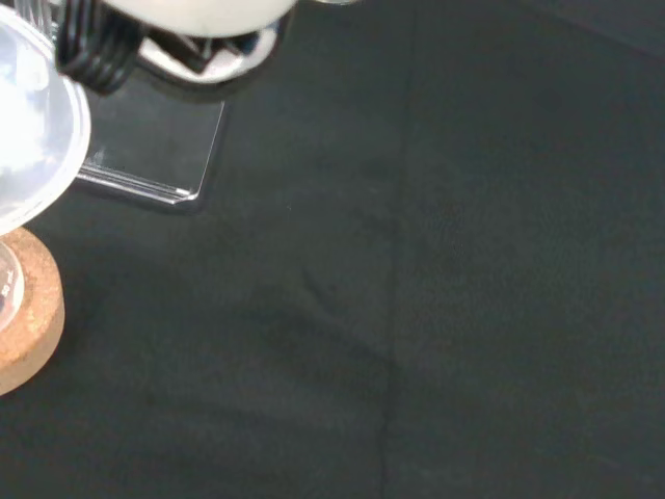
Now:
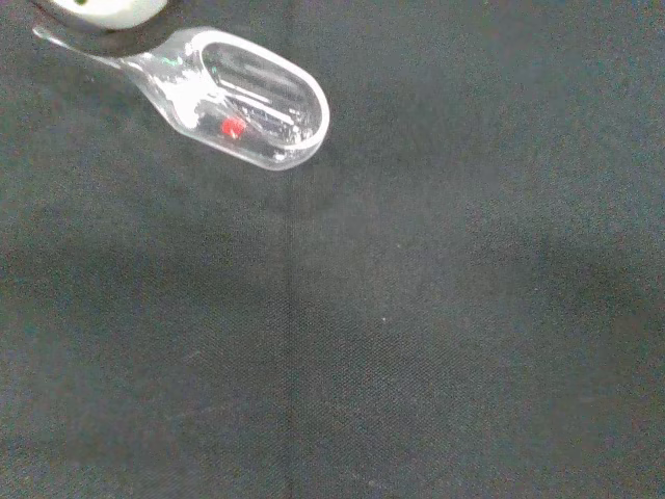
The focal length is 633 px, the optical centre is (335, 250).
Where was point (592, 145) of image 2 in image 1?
[568, 296]
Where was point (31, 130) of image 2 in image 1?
[260, 230]
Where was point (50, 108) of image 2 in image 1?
[270, 218]
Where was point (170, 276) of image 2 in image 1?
[331, 332]
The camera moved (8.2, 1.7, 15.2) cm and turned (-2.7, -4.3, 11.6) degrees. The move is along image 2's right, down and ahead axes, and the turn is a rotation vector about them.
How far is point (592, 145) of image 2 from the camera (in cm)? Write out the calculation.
In image 1: (568, 296)
Lens distortion: small
Corrected for the turn = (568, 296) rotated by (2.7, 4.3, -11.6) degrees = (625, 213)
Parallax in y = 213 - 145 = 68 px
Pixels from centre = 213 - 250 = -37 px
Depth = (focal length * move down - pixels from centre * move ahead) / parallax = (633 * 1.7 - (-37) * 15.2) / 68 = (1076.1 - (-562.4)) / 68 = 1638.5 / 68 = 24.1 cm
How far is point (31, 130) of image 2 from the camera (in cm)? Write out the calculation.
In image 1: (260, 230)
Lens distortion: small
Corrected for the turn = (260, 230) rotated by (2.7, 4.3, -11.6) degrees = (302, 211)
Parallax in x = 302 - 31 = 271 px
Pixels from centre = 302 - 335 = -33 px
Depth = (focal length * move right - pixels from centre * move ahead) / parallax = (633 * 8.2 - (-33) * 15.2) / 271 = (5190.6 - (-501.6)) / 271 = 5692.2 / 271 = 21.0 cm
